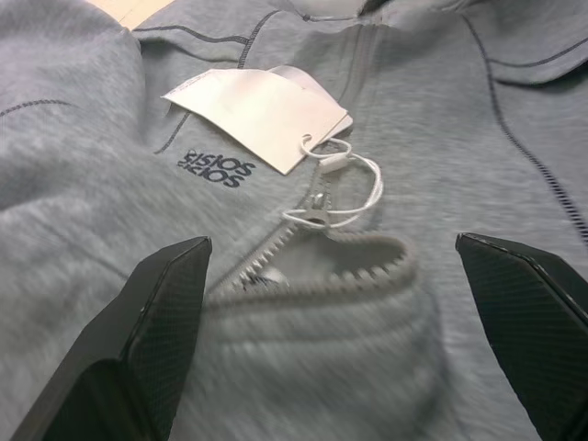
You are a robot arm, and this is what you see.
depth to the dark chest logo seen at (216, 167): 0.15 metres
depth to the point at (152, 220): 0.11 metres
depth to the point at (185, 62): 0.21 metres
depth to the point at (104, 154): 0.11 metres
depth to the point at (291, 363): 0.09 metres
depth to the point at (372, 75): 0.19 metres
